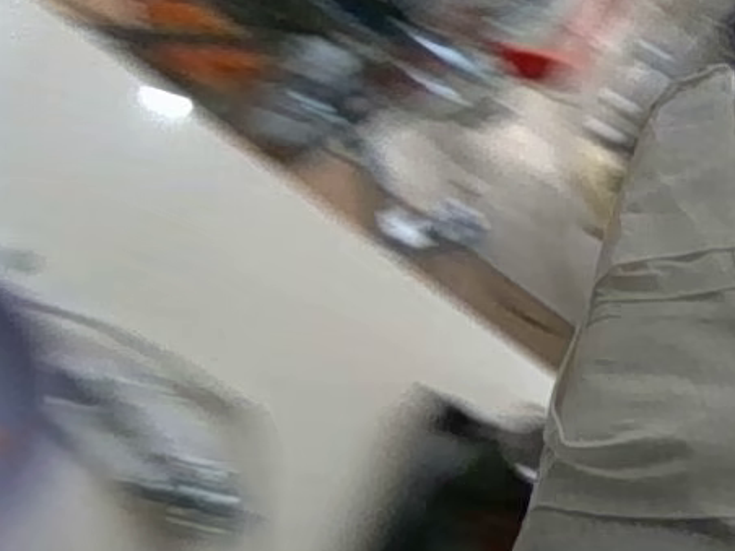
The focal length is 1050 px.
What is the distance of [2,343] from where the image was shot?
0.711 m

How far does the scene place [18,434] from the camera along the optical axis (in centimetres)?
70.1

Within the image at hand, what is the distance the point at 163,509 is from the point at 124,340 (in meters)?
0.122

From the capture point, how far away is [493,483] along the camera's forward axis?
0.810 m

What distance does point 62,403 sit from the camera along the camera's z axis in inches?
27.90

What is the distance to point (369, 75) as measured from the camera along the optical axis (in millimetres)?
1294

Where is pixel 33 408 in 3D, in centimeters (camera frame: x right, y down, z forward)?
(-19.2, 7.7, 70.6)

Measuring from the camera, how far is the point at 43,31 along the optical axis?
35.31 inches

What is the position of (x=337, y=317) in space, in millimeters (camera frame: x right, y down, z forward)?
(-20, 33, 879)

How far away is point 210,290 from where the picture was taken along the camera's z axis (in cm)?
83.6

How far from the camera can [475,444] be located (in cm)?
85.2

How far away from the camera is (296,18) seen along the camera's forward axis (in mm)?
1297

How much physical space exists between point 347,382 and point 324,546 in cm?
13.4

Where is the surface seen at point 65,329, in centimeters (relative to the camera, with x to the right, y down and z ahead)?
(-19.0, 3.2, 76.3)
